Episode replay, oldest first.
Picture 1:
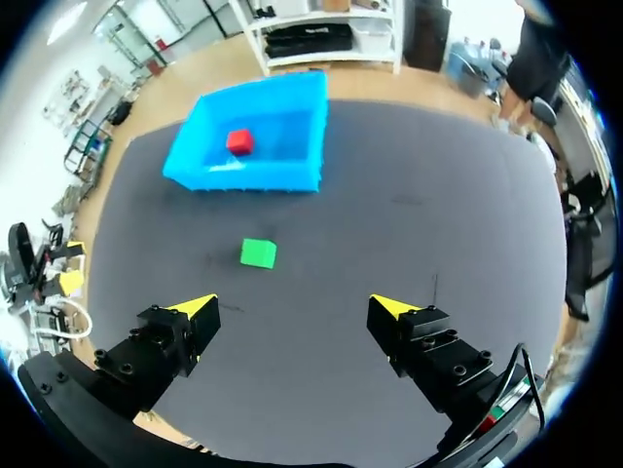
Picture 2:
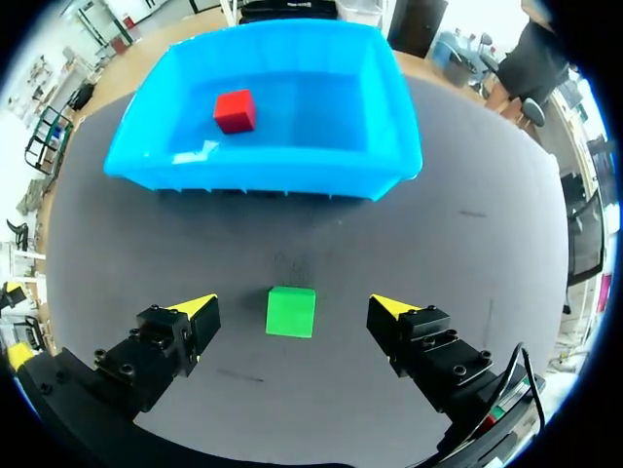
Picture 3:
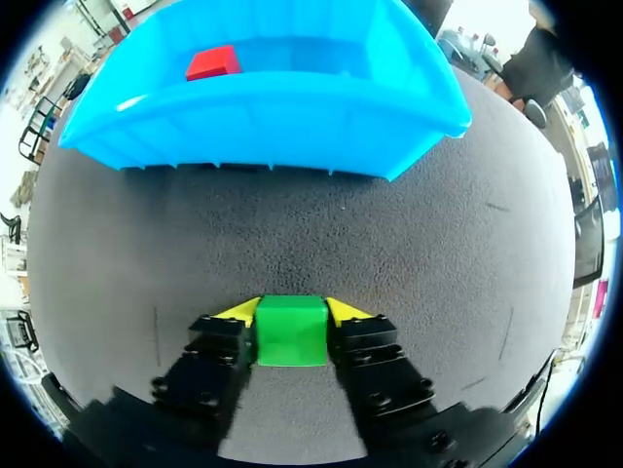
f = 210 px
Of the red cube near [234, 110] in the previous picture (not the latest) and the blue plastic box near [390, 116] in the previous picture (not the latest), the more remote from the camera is the red cube.
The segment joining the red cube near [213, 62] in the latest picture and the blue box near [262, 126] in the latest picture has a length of 8.7 cm.
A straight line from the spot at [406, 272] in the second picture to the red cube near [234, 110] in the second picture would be 19.6 cm long.
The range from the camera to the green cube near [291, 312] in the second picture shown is 12.3 cm.
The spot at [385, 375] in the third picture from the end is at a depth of 18.3 cm.
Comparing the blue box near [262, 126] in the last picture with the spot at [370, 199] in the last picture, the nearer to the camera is the blue box near [262, 126] in the last picture.
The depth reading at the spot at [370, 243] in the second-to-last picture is 15.7 cm.
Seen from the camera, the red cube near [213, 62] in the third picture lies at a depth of 9.7 cm.
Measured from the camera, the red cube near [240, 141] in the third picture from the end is 27.5 cm away.
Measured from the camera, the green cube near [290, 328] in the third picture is 8.1 cm away.
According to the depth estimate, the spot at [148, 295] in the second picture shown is 15.7 cm from the camera.
